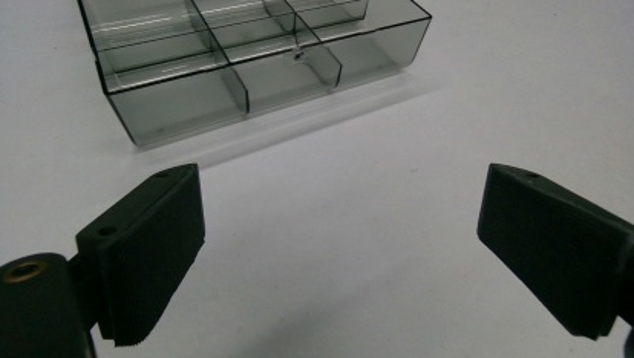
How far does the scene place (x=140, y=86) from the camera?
0.466ft

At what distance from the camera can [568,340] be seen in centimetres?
14.3

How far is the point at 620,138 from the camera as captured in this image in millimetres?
219

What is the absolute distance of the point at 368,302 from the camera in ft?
0.473

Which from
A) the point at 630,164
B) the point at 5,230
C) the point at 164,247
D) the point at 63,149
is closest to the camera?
the point at 164,247

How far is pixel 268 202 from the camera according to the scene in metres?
0.167

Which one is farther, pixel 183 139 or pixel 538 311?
pixel 183 139

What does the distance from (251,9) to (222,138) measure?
132 mm

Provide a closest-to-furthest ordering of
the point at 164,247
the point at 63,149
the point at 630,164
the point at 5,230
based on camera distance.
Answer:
1. the point at 164,247
2. the point at 5,230
3. the point at 63,149
4. the point at 630,164

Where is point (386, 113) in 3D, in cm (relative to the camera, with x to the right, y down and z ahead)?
(4.4, -4.1, 21.1)

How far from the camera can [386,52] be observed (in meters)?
0.205

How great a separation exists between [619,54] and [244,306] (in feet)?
1.175

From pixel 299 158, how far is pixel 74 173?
4.49 inches

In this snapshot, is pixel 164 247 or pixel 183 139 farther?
pixel 183 139

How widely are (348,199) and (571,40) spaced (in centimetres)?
26.8

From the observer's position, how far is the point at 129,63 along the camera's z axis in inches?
8.44

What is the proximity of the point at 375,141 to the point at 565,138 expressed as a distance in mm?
129

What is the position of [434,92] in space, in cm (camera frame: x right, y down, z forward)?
(8.0, -5.9, 22.6)

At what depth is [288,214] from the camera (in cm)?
16.5

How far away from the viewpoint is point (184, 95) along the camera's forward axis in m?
0.157

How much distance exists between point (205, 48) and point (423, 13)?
14.4 cm

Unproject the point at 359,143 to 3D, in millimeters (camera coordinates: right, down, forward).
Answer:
(25, -21, 195)

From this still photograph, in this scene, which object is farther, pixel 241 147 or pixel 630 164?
pixel 630 164
